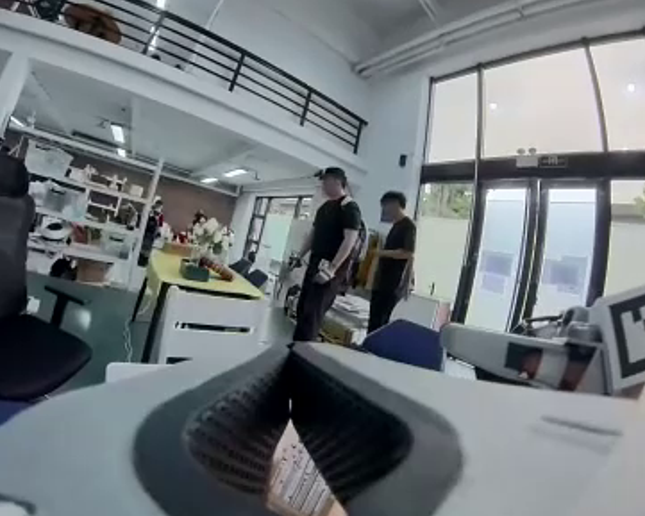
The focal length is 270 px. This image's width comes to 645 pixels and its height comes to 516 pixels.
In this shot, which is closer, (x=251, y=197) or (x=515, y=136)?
(x=515, y=136)

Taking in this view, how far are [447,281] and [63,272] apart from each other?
16.052 feet

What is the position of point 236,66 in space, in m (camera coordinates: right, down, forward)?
(-1.168, -2.669, 3.050)

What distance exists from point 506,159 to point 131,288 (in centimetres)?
528.7

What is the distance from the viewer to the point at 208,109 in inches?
111.85

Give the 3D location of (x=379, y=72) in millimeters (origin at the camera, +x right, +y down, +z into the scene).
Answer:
(1192, -3523, 4405)

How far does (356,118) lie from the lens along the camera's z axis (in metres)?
4.663

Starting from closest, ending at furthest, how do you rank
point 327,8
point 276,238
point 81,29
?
1. point 81,29
2. point 327,8
3. point 276,238

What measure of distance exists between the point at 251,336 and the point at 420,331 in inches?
32.49

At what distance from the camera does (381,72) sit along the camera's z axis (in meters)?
4.412

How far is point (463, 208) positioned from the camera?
11.776 feet

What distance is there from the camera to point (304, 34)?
3848mm

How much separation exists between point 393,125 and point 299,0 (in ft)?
9.262

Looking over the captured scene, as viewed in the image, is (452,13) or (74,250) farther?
(452,13)

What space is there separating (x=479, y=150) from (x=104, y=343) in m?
4.825

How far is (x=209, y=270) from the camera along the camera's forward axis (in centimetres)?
164.2

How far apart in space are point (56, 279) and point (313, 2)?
584.6cm

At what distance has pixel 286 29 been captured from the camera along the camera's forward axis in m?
3.632

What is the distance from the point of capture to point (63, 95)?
2615 mm

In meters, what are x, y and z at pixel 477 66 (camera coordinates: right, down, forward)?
(2.621, -2.959, 3.411)

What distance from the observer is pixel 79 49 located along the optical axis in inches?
65.81

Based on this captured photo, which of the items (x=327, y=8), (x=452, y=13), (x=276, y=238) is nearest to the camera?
(x=452, y=13)
